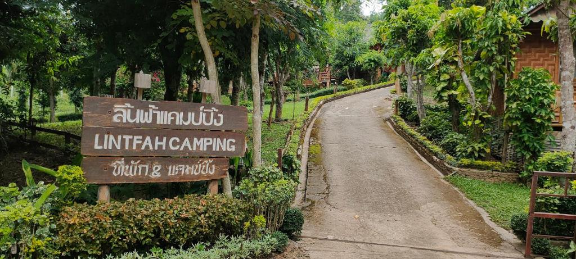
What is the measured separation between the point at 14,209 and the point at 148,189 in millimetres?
2476

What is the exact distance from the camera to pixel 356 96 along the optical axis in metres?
29.7

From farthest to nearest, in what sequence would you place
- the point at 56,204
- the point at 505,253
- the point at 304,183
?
the point at 304,183, the point at 505,253, the point at 56,204

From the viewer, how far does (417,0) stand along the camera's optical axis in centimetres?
1677

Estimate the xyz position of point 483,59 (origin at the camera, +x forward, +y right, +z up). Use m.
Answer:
(11.40, 5.88, 2.10)

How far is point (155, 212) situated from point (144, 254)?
575mm

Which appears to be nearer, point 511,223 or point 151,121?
point 151,121

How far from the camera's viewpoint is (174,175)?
531 centimetres

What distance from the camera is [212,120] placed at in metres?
5.61

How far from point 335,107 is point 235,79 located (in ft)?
44.0

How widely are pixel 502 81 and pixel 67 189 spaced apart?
38.1 feet

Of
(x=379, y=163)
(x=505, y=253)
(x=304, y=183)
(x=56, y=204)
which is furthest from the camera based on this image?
(x=379, y=163)

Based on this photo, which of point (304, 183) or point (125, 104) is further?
point (304, 183)

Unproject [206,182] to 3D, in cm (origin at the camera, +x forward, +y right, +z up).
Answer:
(628, -135, -89)

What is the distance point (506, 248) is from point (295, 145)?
6.61m

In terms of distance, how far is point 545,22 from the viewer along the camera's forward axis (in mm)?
9156

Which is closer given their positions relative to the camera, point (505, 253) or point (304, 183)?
point (505, 253)

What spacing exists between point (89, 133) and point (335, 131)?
12553mm

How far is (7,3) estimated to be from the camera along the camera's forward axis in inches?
349

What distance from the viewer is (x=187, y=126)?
17.7ft

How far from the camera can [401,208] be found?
27.9ft

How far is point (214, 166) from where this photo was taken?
5.67m

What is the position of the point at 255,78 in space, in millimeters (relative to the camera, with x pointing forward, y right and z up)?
(6438, -559, 860)
